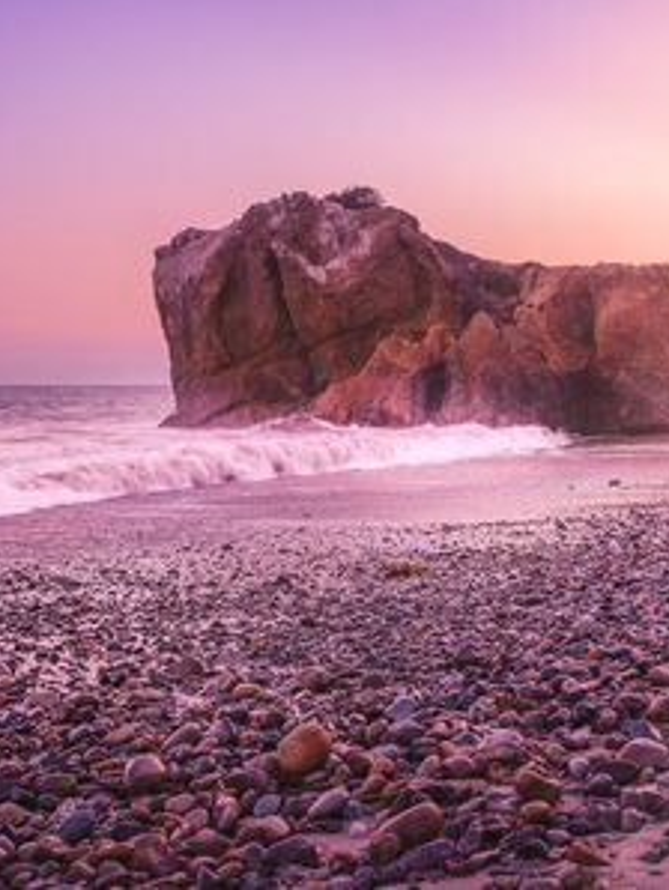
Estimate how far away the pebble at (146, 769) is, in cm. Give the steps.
Edges: (123, 772), (170, 772)
Actual size ≈ 20.1 cm
Size in pixels = 170 - 123 = 47 px
Focal length ≈ 1090 px
Depth = focal length × actual size / size in pixels = 1090 × 20.1 / 47 = 466.1 cm
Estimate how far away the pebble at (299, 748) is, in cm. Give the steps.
Edges: (275, 749), (333, 749)
Actual size ≈ 25.1 cm
Size in pixels = 333 - 275 = 58 px
Depth = focal length × actual size / size in pixels = 1090 × 25.1 / 58 = 471.7 cm
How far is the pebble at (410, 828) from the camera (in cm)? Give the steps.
Edges: (366, 851), (444, 812)
Actual size ≈ 31.0 cm
Size in pixels = √((444 - 366)² + (851 - 812)²) = 87 px
Depth = focal length × actual size / size in pixels = 1090 × 31.0 / 87 = 388.4 cm
